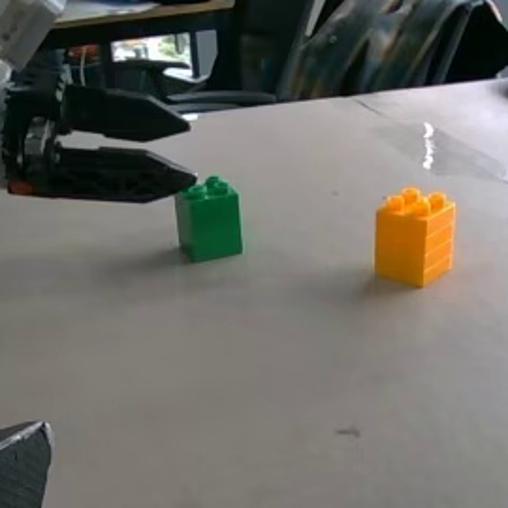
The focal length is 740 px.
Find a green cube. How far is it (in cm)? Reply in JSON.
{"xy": [209, 207], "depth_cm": 41.9}
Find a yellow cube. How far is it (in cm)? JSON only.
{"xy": [414, 222], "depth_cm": 37.1}
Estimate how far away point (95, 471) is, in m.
0.273
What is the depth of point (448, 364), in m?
0.316
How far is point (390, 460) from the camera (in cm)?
26.5
